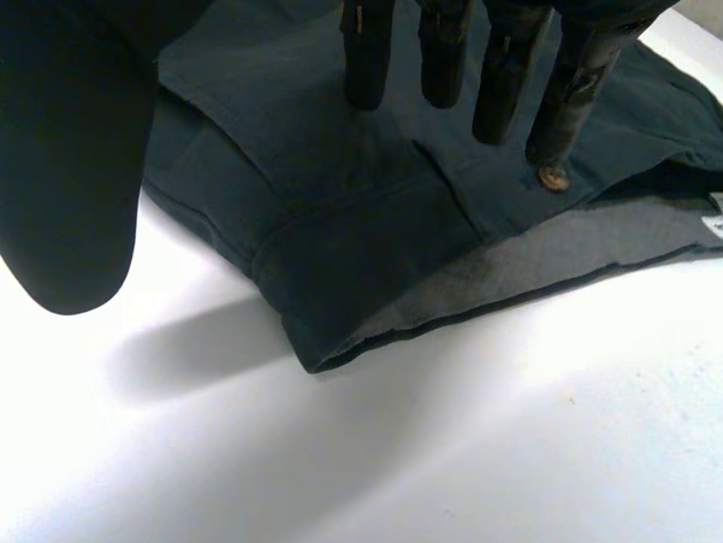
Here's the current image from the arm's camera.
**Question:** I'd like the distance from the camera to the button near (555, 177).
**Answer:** Approx. 234 mm.

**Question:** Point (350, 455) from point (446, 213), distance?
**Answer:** Approx. 102 mm.

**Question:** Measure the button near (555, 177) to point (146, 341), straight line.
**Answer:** Approx. 196 mm.

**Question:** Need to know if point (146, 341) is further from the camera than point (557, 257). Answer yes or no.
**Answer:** No.

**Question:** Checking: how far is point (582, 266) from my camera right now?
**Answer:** Approx. 221 mm.

